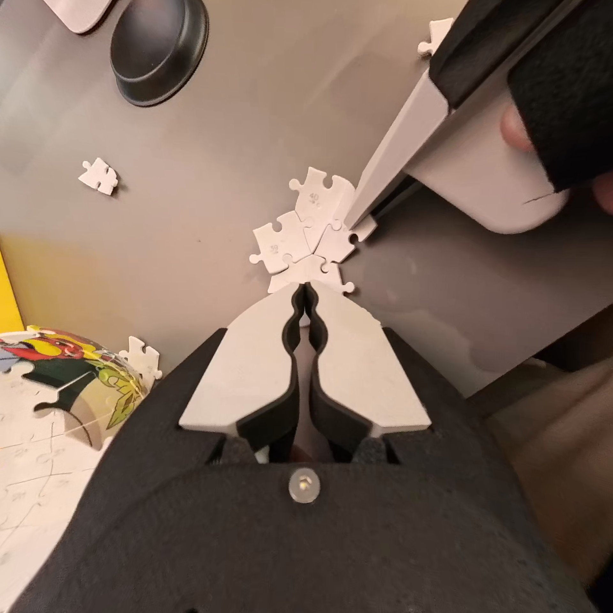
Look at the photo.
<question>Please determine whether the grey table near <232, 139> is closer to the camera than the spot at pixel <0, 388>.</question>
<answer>Nope</answer>
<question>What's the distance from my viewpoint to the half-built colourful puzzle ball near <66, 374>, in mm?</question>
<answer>It's 107 millimeters away.</answer>
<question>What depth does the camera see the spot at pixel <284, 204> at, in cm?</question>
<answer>Somewhere near 16 centimeters.</answer>
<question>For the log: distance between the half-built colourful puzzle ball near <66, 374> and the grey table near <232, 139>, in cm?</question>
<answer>About 16 centimeters, straight-line.</answer>
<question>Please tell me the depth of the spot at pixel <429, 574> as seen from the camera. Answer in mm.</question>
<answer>Its depth is about 39 millimeters.</answer>
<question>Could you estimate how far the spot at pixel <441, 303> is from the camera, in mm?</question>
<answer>125 millimeters.</answer>
